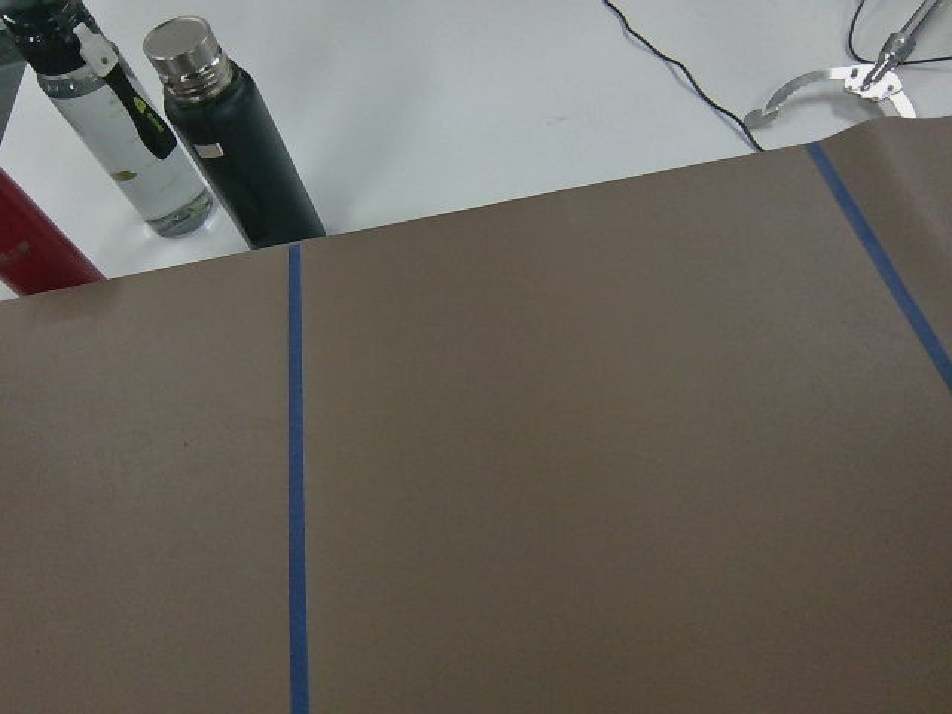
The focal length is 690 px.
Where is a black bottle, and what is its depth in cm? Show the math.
Pixel: (216, 110)
Edges: (195, 158), (268, 112)
Size in pixels = √((268 − 195)² + (158 − 112)²) = 86 px
True size ≈ 6.7 cm
Depth = focal length × true size / size in pixels = 690 × 6.7 / 86 = 53.8 cm
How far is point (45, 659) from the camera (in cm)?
38.9
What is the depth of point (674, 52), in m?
0.749
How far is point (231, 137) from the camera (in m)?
0.522
